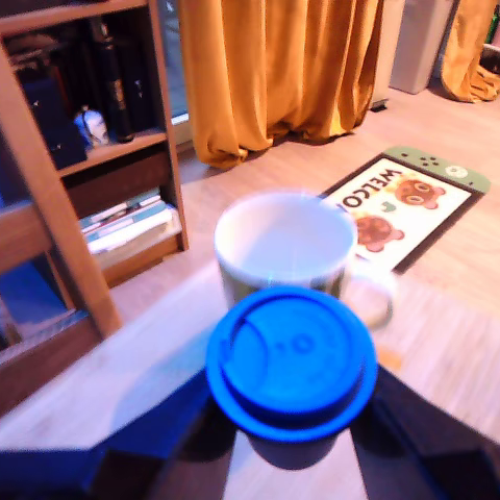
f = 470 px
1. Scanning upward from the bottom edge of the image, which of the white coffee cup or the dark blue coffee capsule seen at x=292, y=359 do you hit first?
the dark blue coffee capsule
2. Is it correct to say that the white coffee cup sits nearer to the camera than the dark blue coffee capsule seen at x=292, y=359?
no
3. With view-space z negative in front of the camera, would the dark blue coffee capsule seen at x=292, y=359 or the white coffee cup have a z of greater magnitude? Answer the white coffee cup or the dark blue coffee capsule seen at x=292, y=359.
the white coffee cup
